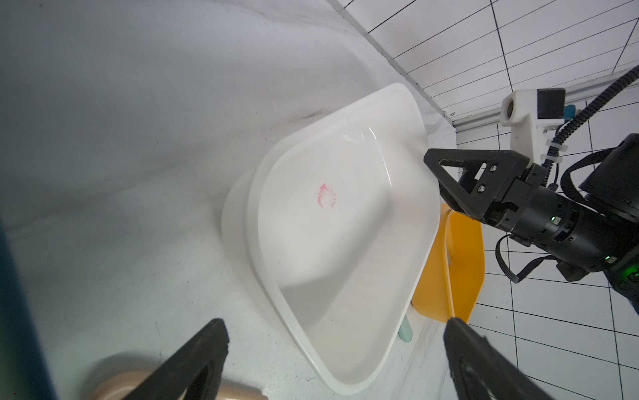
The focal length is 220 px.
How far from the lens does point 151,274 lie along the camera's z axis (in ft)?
0.39

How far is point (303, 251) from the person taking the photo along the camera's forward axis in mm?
195

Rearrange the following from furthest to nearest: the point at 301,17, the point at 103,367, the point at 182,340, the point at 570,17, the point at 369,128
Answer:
1. the point at 570,17
2. the point at 369,128
3. the point at 301,17
4. the point at 182,340
5. the point at 103,367

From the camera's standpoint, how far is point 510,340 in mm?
594

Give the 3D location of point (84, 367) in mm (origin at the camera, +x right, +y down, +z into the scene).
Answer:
(-111, 70, 101)

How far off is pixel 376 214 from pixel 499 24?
1.122 feet

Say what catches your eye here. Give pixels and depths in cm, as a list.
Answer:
- peach knife [113, 384]: 10.4 cm

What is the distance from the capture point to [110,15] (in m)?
0.12

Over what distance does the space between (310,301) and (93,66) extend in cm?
19.4

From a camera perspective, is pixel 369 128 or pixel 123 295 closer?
pixel 123 295

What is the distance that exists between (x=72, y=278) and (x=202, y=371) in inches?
2.97

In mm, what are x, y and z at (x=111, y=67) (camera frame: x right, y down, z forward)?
(-111, -63, 113)

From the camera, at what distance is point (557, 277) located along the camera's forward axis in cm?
54.0

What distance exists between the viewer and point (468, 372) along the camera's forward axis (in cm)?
7.6

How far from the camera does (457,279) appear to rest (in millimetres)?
457

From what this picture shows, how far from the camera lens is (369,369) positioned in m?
0.15

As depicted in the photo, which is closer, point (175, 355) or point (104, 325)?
point (175, 355)

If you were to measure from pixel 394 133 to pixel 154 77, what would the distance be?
0.22m
